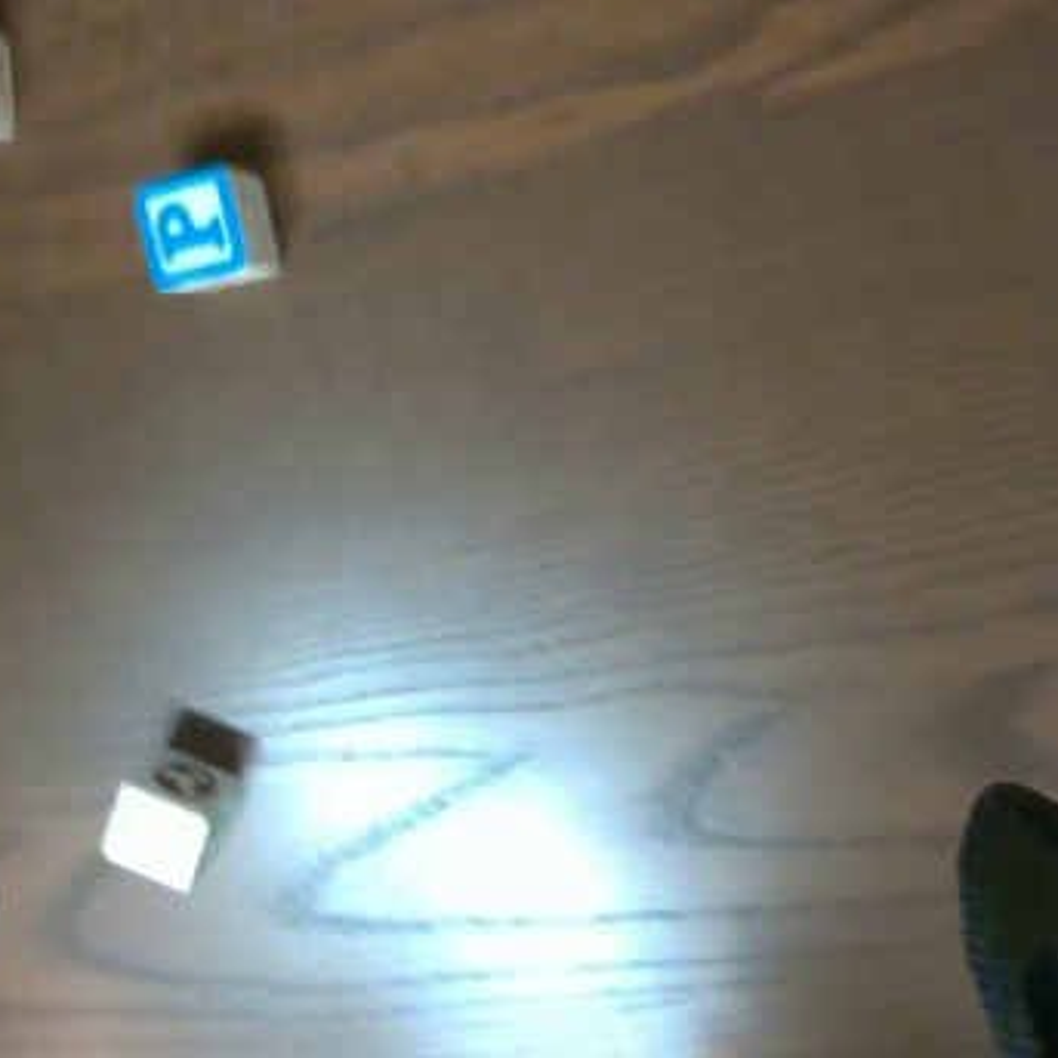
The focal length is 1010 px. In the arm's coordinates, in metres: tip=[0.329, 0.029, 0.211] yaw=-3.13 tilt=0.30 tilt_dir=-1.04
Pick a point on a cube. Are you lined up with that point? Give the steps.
Cube: at (202, 208)
Going straight down, the gripper lands at: (569, 492)
Offset right in the image ≈ -0.104 m
Offset up in the image ≈ 0.084 m
Image right, in the arm's axes = (cos(yaw), sin(yaw)) = (cos(-3.13), sin(-3.13)) = (-1.000, -0.012)
Image up, in the arm's axes = (-sin(yaw), cos(yaw)) = (0.012, -1.000)
Move = offset right × image right + offset up × image up = -0.104 × (-1.000, -0.012) + 0.084 × (0.012, -1.000) = (0.105, -0.083) m
Goal = tip + move = (0.329, 0.029) + (0.105, -0.083) = (0.434, -0.054) m
Length of the move = √(0.105² + (-0.083)²) = 0.134 m
Lined up (within 0.02 m)? 0.134 ≥ 0.02, so no
